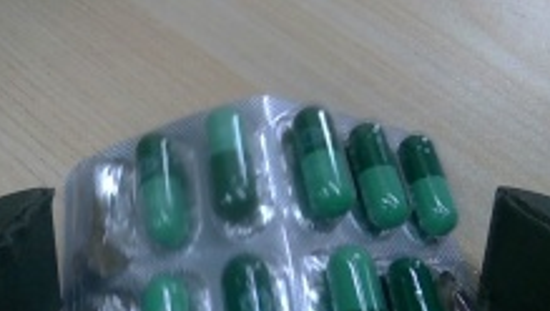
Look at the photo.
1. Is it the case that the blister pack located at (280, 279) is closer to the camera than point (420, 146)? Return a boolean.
True
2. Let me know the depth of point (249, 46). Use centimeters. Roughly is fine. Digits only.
13
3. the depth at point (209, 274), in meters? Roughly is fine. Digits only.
0.08
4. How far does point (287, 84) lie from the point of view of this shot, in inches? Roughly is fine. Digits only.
5
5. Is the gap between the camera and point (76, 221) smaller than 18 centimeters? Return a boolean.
True
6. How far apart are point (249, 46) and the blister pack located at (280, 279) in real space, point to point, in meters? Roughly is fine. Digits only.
0.07
